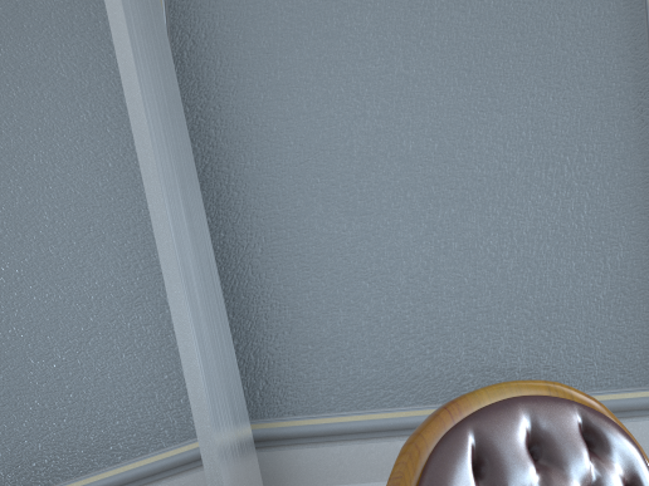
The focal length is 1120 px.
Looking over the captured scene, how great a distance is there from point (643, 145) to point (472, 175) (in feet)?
0.87

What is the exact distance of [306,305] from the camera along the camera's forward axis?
68.8 inches

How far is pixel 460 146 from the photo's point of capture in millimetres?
1729

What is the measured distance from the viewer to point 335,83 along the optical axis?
1.75 m

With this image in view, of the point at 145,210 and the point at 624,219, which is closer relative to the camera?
the point at 145,210

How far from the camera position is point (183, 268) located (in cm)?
148

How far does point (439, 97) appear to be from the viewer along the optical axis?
1.73 meters

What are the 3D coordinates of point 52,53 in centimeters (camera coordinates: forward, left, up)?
(117, 28, 19)

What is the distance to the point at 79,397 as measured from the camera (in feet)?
3.35

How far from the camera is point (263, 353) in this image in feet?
5.75

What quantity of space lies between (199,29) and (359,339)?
547mm

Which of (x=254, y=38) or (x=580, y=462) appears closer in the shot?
(x=580, y=462)

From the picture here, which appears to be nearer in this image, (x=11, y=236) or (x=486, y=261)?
(x=11, y=236)

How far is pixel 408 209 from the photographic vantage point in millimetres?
1734

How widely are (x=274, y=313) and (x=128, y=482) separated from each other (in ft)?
2.21

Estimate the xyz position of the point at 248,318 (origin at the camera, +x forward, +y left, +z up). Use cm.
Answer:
(176, 12, -12)

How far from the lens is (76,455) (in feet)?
3.21

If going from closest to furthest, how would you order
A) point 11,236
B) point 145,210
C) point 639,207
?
point 11,236 < point 145,210 < point 639,207

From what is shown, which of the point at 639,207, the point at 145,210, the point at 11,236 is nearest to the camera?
the point at 11,236

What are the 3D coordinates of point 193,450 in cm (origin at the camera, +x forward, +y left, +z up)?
(137, 16, -26)

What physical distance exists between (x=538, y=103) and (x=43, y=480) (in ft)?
3.52

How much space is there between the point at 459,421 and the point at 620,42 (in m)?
0.66

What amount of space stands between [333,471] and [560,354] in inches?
15.7
